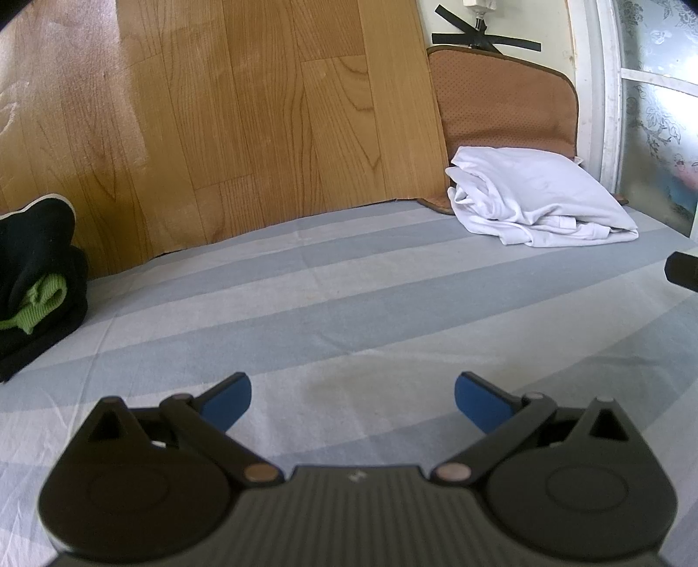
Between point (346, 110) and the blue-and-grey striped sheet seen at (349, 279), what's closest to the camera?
The blue-and-grey striped sheet seen at (349, 279) is closer.
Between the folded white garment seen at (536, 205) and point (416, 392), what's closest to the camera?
Point (416, 392) is closer.
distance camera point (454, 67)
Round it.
It's 37 centimeters away.
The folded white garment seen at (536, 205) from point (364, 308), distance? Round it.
About 21 centimeters apart.
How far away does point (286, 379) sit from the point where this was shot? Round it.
Around 20 centimeters.
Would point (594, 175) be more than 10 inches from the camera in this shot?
yes
